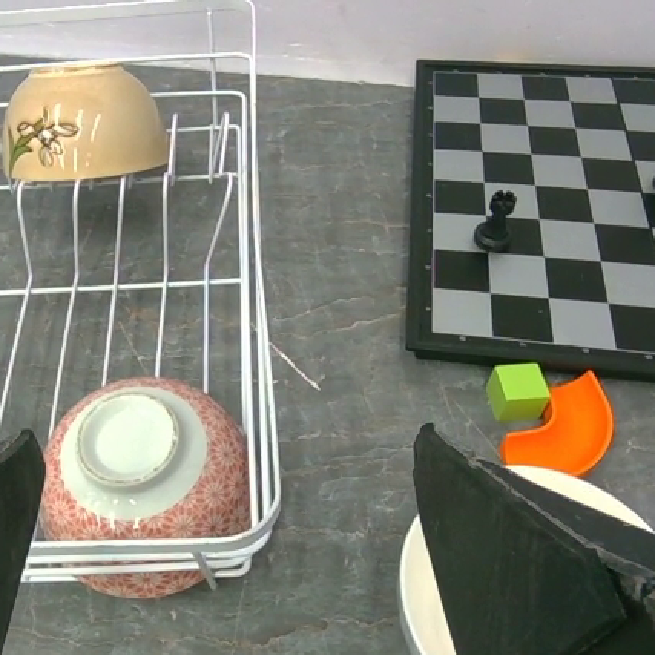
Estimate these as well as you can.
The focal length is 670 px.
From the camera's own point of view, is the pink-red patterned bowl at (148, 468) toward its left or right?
left
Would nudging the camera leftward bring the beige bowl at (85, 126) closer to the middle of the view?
yes
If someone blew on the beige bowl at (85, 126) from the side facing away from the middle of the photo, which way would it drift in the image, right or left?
right
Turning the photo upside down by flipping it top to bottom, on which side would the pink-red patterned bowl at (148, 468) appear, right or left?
left
